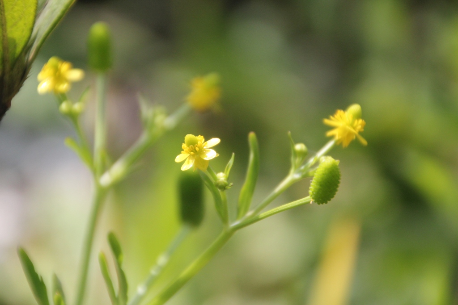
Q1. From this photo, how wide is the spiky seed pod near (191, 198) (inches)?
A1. Somewhere near 0.2 inches.

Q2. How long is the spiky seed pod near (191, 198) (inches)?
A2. Somewhere around 0.4 inches.

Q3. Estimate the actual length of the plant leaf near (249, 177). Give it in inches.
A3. 0.5 inches end to end.

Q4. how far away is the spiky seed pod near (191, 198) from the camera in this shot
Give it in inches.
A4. I'd say 5.1 inches.

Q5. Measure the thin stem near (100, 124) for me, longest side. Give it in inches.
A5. 0.8 inches, roughly.

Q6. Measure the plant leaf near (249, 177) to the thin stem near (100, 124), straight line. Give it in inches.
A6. They're about 1.5 inches apart.

